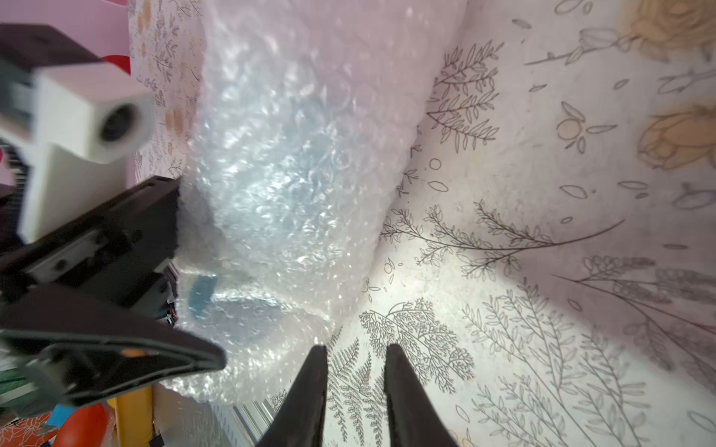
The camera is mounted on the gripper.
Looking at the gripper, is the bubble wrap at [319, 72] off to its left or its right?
left

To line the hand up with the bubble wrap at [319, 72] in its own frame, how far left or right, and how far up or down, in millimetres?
You'd move 11 millimetres to the left and 91 millimetres up.

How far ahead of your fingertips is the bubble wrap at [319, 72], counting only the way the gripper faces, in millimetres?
22 millimetres from the fingertips.

